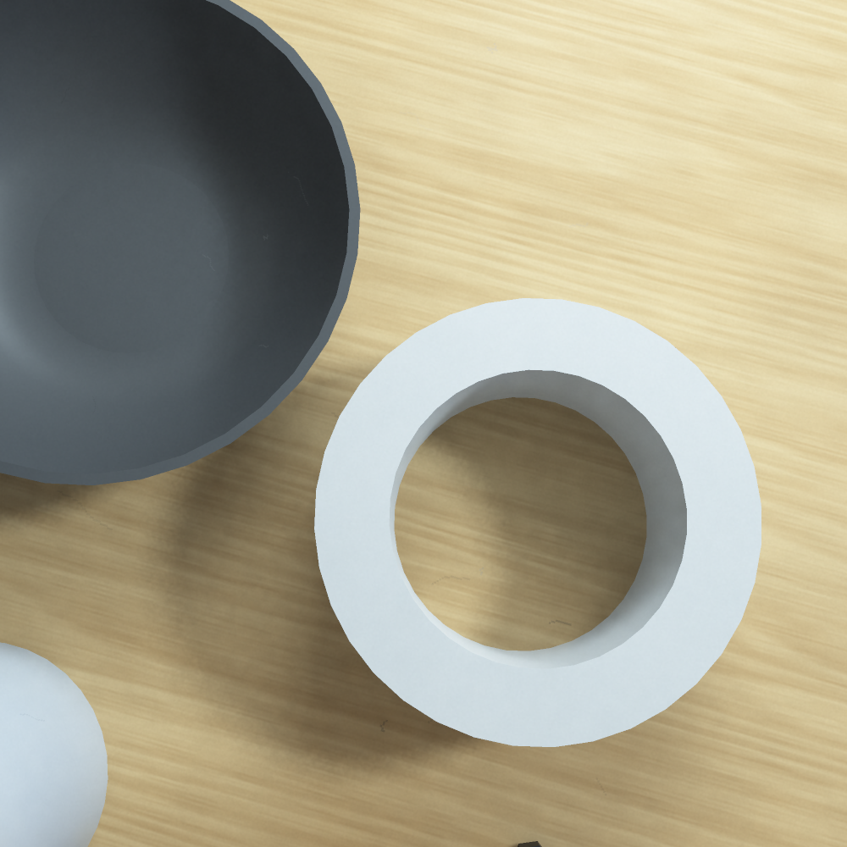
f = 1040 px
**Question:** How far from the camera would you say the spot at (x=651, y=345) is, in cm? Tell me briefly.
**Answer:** Roughly 27cm from the viewpoint.

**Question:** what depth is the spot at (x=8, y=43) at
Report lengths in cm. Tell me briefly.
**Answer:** Close to 30cm.

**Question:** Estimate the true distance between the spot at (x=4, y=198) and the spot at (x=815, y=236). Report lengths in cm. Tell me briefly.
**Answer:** 25cm or so.

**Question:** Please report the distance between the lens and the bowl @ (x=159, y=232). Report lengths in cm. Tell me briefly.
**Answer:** Around 32cm.

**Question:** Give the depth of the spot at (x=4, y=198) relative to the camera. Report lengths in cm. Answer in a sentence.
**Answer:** The depth is 32cm.

